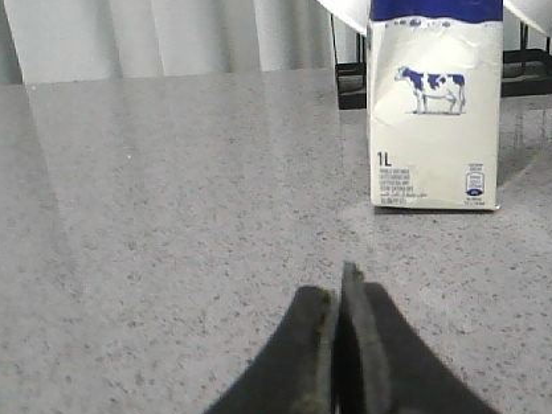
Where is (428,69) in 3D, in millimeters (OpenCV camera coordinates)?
(83, -75, 345)

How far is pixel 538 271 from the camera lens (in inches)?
12.33

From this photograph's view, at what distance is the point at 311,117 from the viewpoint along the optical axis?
1.940 ft

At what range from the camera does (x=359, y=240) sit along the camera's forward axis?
36.6cm

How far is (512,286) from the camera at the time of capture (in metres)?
0.305

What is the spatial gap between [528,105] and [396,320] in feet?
1.667

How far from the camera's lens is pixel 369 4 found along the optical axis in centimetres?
35.5

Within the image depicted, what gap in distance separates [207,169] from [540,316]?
0.934ft

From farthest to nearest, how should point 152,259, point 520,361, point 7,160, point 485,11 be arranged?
1. point 7,160
2. point 152,259
3. point 485,11
4. point 520,361

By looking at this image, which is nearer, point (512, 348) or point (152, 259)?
point (512, 348)

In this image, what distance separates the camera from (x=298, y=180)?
18.02 inches

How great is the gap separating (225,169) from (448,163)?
0.188 meters

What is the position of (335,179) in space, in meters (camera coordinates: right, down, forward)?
(0.042, -0.019, 0.452)

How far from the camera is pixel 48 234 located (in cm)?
42.2

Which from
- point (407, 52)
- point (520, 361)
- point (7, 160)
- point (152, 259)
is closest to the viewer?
point (520, 361)

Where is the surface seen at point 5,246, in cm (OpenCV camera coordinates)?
(-16.2, 2.3, 41.3)

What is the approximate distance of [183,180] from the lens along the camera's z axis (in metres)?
0.483

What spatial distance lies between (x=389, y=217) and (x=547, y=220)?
9.0 centimetres

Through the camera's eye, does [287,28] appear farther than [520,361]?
Yes

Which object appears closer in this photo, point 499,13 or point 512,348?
point 512,348

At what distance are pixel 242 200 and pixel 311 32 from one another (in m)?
0.398

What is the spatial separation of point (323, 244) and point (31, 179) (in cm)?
26.5

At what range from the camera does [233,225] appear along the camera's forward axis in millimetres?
403
